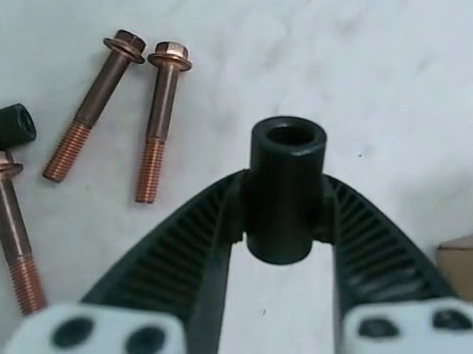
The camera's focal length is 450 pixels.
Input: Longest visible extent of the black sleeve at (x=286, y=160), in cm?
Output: About 4.2 cm.
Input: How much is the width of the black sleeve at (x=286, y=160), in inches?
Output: About 0.9 in.
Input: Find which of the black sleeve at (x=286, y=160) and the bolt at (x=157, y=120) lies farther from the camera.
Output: The bolt.
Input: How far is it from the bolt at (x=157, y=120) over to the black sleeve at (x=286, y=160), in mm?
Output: About 107 mm.
